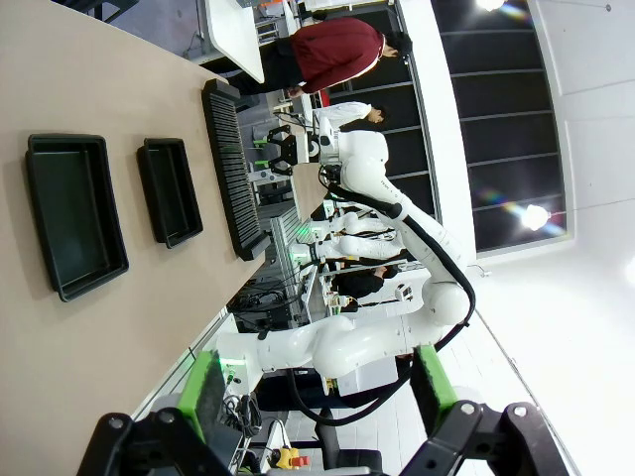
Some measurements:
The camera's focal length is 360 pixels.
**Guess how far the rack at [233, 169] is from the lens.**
I'd say 3.1ft.

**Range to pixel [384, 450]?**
Somewhere near 8.3ft.

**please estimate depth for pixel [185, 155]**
It's 2.3ft away.

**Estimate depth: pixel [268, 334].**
Looks like 3.3ft.

